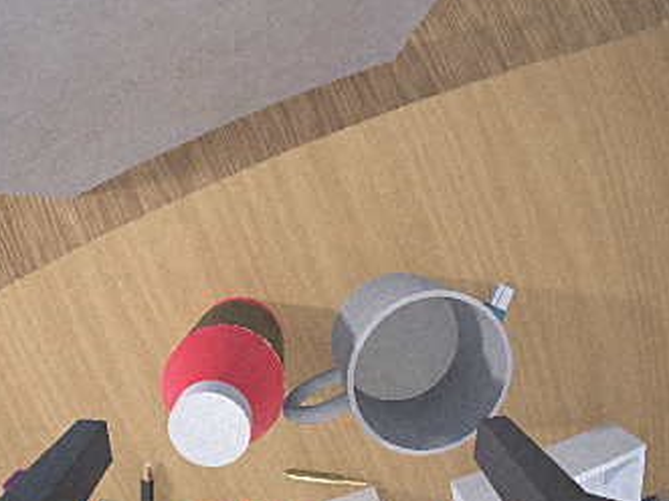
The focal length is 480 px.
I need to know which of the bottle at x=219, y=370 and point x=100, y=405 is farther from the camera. point x=100, y=405
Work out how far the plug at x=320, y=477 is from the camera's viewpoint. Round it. 0.30 meters
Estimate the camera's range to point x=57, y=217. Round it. 1.07 meters
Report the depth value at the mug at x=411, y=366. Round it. 0.30 meters
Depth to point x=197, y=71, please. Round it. 0.69 meters
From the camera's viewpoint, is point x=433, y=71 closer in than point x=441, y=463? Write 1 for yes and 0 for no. 0
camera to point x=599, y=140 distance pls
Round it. 0.31 meters
